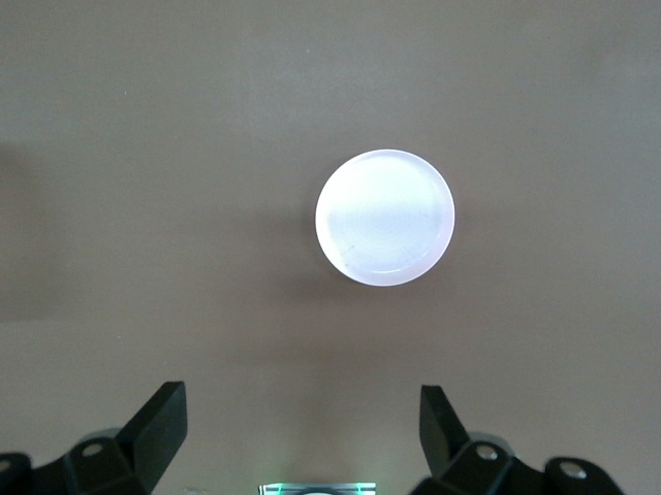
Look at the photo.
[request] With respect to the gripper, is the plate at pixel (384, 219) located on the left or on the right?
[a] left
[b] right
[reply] b
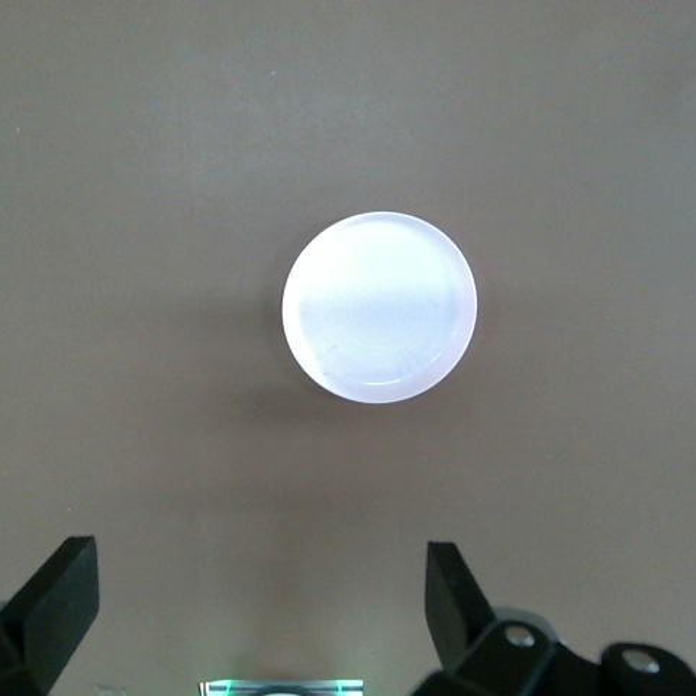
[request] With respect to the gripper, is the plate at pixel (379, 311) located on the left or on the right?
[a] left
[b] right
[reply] b
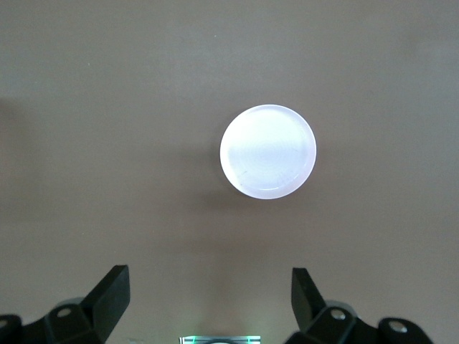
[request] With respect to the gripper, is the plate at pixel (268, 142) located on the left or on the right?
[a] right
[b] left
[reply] a
